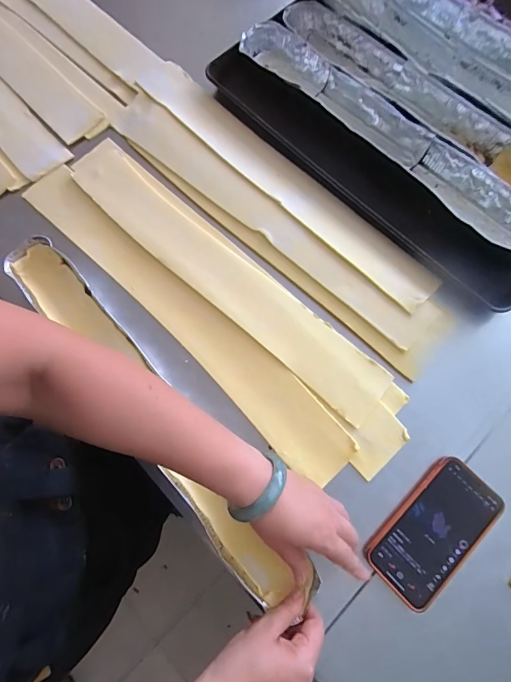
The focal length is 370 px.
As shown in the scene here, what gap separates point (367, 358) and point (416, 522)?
0.650ft

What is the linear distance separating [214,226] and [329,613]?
509 mm

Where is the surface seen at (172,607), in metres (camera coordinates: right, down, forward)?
(-0.251, 0.805, 1.121)

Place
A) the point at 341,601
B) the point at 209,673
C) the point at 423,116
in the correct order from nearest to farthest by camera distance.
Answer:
the point at 209,673 → the point at 341,601 → the point at 423,116

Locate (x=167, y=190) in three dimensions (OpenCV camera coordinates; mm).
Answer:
(-136, -232, 563)

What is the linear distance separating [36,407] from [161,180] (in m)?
0.420

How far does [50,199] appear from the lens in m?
0.573

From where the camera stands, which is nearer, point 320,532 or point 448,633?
point 320,532

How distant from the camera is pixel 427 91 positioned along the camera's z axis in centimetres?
57.7

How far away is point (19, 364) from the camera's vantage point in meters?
0.242

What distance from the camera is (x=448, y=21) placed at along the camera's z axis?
0.627 meters

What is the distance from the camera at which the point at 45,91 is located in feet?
2.068

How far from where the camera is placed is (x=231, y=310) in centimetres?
50.8

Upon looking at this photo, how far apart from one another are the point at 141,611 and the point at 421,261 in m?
1.250

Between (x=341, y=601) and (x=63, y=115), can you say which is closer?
(x=341, y=601)

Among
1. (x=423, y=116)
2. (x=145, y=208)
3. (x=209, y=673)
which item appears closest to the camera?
(x=209, y=673)

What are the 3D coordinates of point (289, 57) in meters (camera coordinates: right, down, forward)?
(0.060, -0.501, 0.638)

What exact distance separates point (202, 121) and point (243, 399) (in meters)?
0.477

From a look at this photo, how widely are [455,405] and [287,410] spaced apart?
0.702 feet

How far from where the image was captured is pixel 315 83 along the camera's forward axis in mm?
623

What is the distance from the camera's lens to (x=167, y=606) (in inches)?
44.30

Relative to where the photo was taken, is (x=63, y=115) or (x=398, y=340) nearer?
(x=398, y=340)

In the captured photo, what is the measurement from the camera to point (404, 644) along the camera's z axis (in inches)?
16.18
